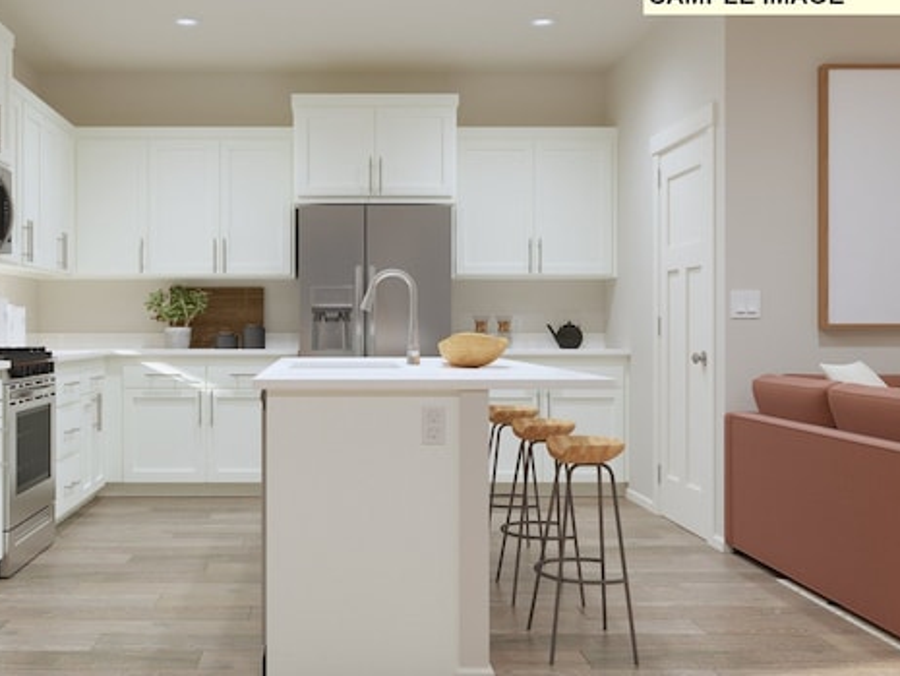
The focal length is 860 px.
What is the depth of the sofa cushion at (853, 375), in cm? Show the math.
Edge pixels: (820, 368), (880, 376)
True size ≈ 25.4 cm
Size in the image = √((880 − 820)² + (376 − 368)²) = 61 px
Depth = focal length × true size ÷ size in the image = 860 × 25.4 ÷ 61 = 358.1 cm
